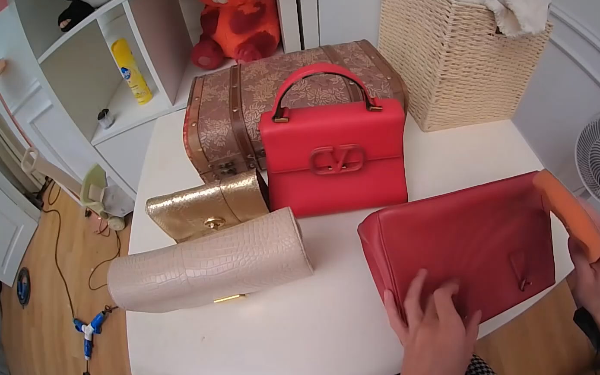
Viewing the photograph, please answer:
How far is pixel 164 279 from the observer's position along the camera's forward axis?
22.5cm

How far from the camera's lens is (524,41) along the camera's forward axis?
11.92 inches

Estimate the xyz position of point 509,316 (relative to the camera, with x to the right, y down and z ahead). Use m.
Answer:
(0.320, 0.212, 0.282)

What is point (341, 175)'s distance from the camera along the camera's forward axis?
358mm

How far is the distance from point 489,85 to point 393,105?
0.286m

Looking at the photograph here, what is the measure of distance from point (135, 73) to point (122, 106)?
154 mm

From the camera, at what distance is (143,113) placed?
2.107 ft

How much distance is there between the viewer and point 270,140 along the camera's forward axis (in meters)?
0.329

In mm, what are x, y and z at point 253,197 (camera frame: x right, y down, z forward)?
(-59, 12, 334)

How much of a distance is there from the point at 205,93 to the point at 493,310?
566 mm

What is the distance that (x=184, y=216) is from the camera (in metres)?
0.343

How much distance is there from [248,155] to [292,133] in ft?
0.401

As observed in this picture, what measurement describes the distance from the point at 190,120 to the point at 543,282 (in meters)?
0.604

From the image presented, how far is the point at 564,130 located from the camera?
111.7 centimetres

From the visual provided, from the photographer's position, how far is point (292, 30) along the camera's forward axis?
0.541 m

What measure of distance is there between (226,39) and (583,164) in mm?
1202

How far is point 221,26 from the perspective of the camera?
0.612 metres

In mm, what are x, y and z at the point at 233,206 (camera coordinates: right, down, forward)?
(-87, 25, 341)
